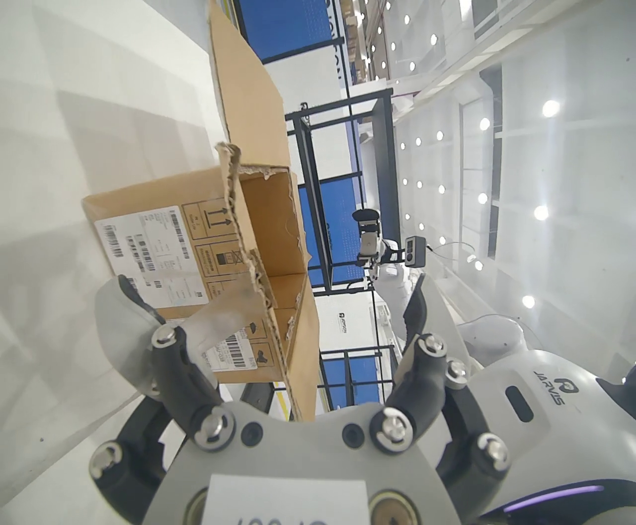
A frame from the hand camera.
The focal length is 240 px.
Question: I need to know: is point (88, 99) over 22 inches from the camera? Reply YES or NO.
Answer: NO

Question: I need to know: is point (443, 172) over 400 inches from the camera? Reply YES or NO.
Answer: NO

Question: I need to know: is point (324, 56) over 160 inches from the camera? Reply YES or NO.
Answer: NO

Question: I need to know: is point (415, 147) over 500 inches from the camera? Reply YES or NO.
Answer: NO

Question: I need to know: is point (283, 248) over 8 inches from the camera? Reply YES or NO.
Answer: YES

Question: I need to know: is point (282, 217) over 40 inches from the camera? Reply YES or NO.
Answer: NO

